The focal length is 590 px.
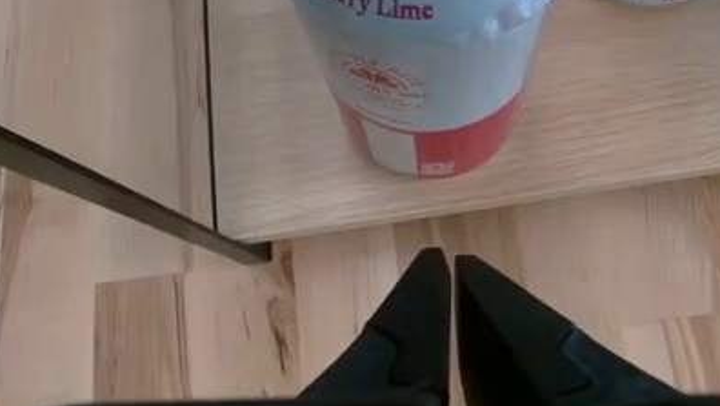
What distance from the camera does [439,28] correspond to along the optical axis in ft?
0.348

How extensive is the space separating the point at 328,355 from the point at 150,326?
7.8cm

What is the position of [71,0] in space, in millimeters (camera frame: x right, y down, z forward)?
(-145, -102, 304)

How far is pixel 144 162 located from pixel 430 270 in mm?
217

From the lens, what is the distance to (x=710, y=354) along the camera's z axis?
0.228 m

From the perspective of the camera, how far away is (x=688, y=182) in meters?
0.244

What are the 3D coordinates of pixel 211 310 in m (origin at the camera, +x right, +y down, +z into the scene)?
(-0.062, 0.045, 0.260)

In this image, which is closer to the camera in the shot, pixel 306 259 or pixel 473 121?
pixel 473 121

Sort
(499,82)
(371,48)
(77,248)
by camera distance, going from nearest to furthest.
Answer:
(371,48)
(499,82)
(77,248)

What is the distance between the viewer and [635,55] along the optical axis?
0.214m

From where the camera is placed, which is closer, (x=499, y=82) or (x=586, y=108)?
(x=499, y=82)

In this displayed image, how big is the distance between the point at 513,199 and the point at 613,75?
0.201 ft

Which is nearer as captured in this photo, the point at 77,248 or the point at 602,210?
the point at 602,210

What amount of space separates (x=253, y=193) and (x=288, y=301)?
58mm

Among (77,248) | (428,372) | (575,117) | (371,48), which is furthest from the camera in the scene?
(77,248)

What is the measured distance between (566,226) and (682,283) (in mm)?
52

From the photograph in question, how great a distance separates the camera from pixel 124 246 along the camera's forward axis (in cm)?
27.1

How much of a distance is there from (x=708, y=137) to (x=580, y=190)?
0.050 meters

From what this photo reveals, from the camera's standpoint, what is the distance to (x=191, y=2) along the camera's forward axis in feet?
0.969

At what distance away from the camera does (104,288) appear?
0.881 feet

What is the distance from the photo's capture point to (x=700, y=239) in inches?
9.38

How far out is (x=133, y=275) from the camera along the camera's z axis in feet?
0.879

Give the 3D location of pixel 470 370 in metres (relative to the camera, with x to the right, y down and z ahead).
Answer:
(0.017, 0.025, 0.089)
